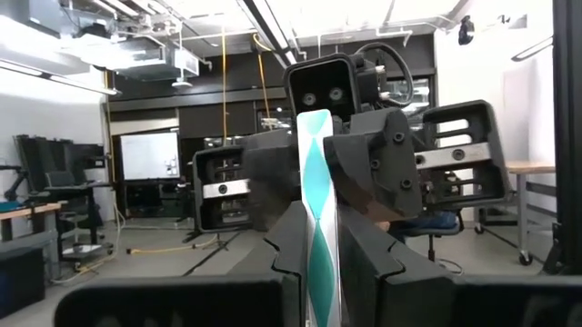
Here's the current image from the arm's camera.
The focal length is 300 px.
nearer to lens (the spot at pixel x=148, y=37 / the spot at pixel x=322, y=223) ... The spot at pixel x=322, y=223.
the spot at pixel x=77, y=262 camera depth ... 3.37m.
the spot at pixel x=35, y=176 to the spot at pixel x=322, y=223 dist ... 4.61m.
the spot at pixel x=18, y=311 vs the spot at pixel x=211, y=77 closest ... The spot at pixel x=18, y=311.
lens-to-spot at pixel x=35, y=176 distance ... 3.50m.
